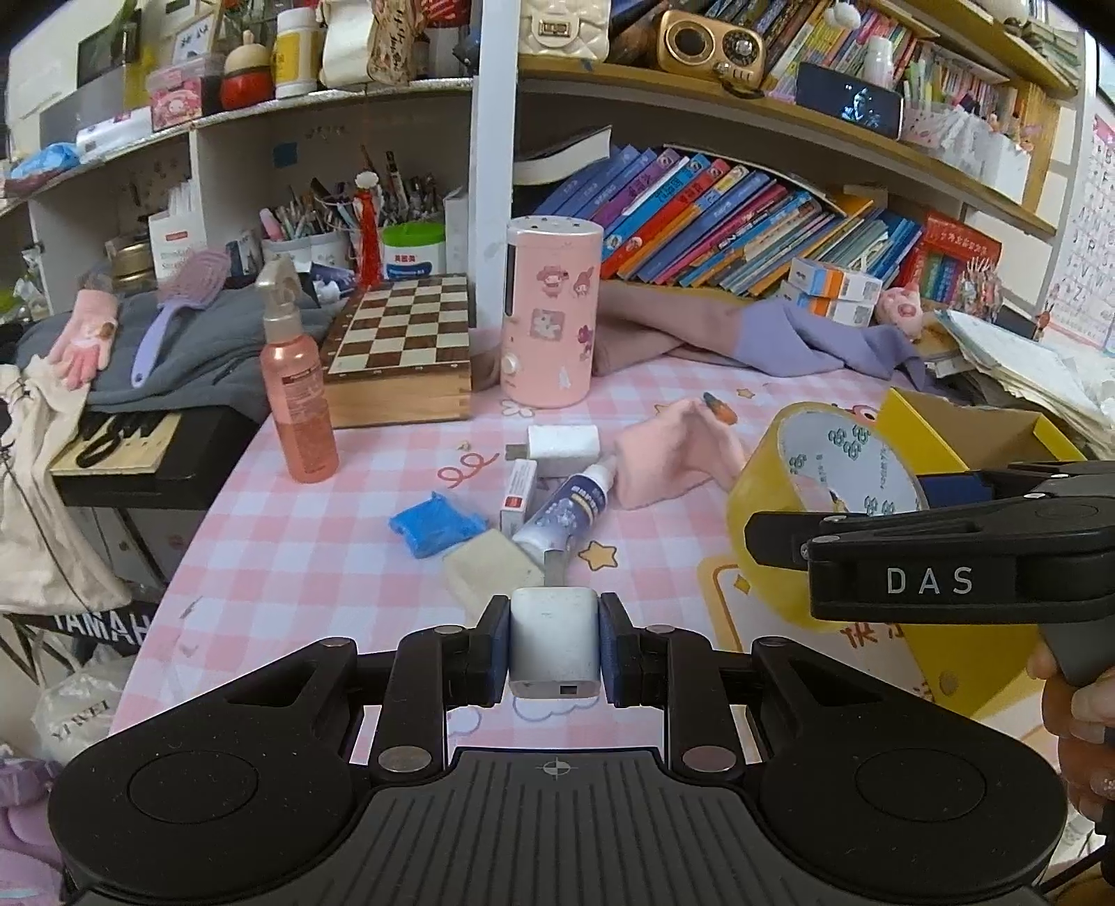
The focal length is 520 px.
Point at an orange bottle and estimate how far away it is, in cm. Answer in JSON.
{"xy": [288, 359], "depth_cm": 31.3}
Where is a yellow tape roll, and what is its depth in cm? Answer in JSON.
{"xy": [819, 461], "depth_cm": 22.6}
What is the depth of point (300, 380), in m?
0.323
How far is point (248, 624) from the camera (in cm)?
27.1
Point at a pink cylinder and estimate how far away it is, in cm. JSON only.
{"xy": [551, 253], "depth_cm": 38.7}
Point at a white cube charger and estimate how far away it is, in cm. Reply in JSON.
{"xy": [555, 631], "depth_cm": 13.4}
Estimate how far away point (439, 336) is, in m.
0.475
